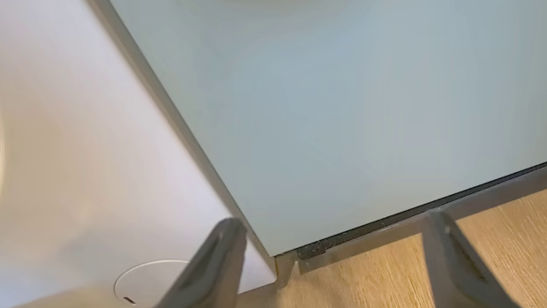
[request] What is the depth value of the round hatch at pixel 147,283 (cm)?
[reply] 48.9 cm.
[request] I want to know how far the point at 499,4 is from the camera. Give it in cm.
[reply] 31.7 cm.
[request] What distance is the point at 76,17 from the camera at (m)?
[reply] 0.292 m.
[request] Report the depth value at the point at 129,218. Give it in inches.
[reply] 16.4 in.
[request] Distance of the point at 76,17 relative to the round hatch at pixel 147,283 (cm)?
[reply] 30.0 cm.
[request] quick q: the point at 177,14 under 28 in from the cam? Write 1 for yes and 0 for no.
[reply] 1
